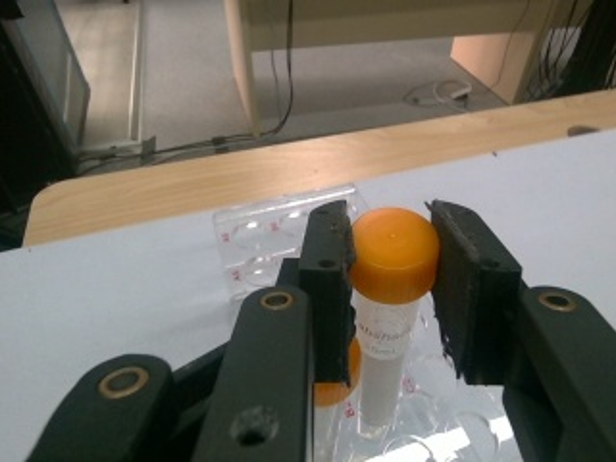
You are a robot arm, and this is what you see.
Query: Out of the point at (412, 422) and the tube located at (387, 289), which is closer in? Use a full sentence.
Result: Between the point at (412, 422) and the tube located at (387, 289), the one that comes first in depth is the tube located at (387, 289).
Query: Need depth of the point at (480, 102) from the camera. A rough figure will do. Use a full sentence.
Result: Relative to the camera, the point at (480, 102) sits at a depth of 179 cm.
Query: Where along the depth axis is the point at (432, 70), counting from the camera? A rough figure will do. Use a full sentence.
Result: The scene depth at the point at (432, 70) is 205 cm.
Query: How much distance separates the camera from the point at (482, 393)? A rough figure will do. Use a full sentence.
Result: Relative to the camera, the point at (482, 393) sits at a depth of 22 cm.
